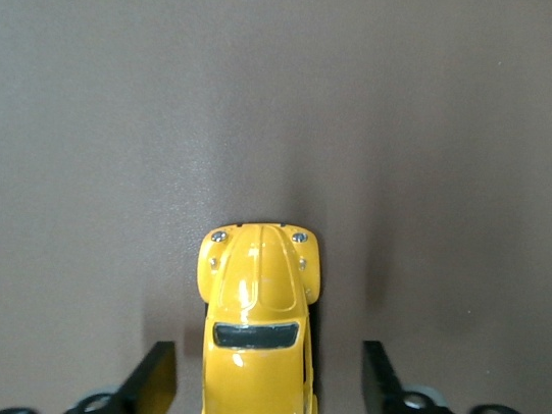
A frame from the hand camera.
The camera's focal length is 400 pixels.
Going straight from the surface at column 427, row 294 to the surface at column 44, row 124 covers 0.175 m.
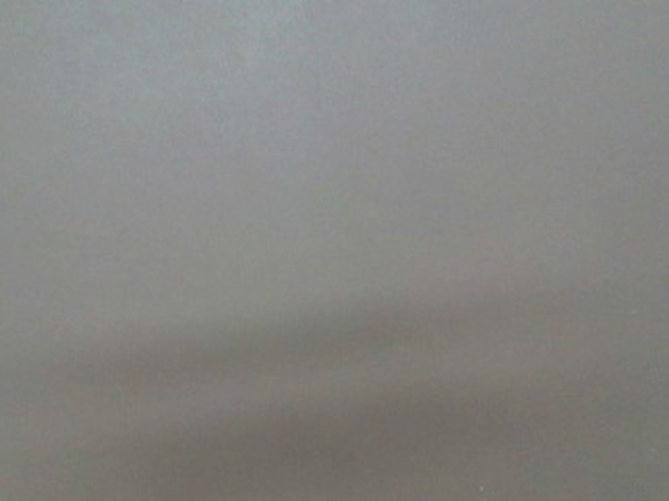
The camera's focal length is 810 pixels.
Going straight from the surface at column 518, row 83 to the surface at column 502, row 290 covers 0.155 m.
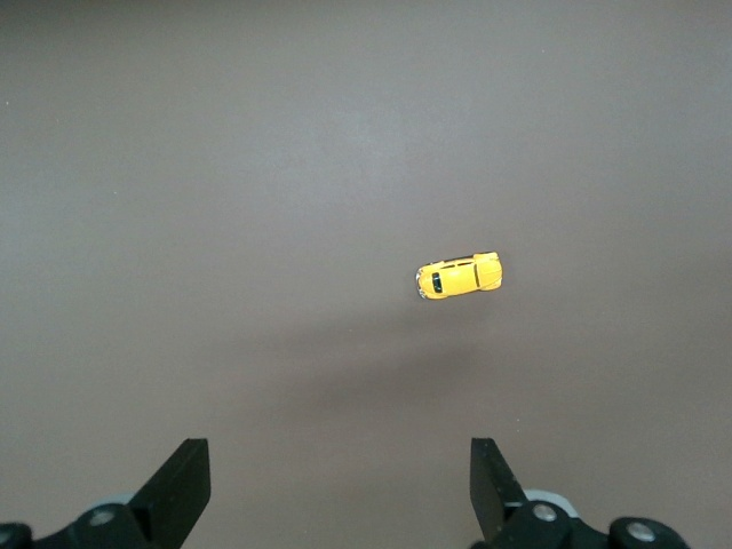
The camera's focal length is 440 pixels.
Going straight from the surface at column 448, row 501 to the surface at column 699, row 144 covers 0.572 m.
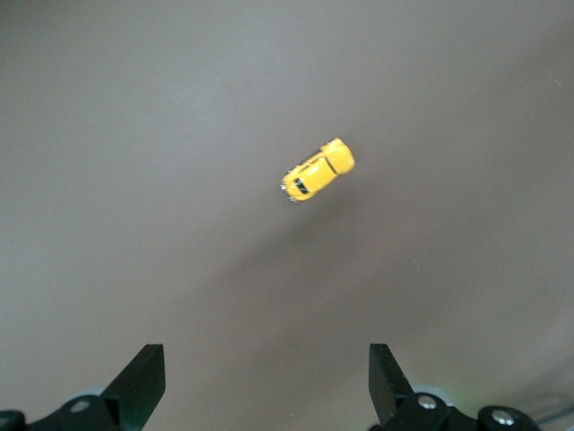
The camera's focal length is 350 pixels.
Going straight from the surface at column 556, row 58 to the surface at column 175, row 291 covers 0.659 m.
